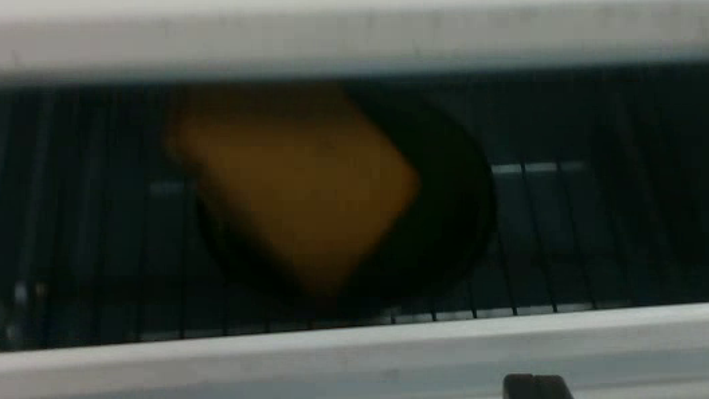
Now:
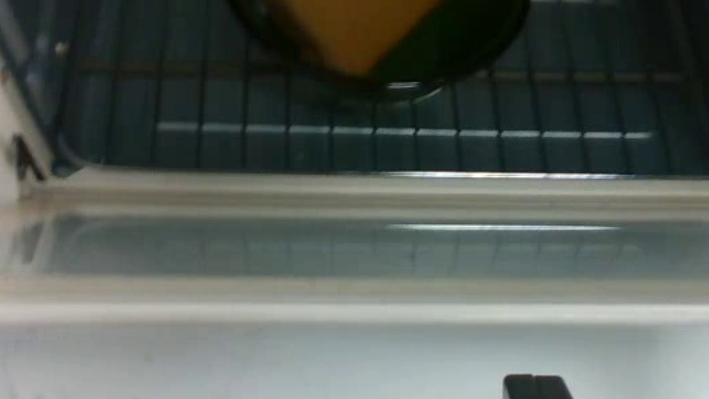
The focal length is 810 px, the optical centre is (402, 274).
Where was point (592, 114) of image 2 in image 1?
[565, 287]
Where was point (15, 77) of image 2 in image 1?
out of view
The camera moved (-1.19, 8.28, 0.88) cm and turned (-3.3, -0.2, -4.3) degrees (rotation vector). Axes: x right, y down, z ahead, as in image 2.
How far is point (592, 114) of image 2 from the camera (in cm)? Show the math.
In image 1: (565, 287)
Lens distortion: small
Corrected for the turn = (565, 287) rotated by (3.3, 0.2, 4.3) degrees = (568, 253)
Disparity in y = 253 - 114 = 139 px
Pixels from centre = 253 - 274 = -21 px
Depth = (focal length × move down - pixels from centre × move ahead) / disparity = (810 × 8.28 - (-21) × 0.88) / 139 = (6706.8 - (-18.48)) / 139 = 6725.28 / 139 = 48.4 cm
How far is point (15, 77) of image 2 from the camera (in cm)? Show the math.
In image 1: out of view, so can't triangulate
Estimated depth ≈ 36.5 cm
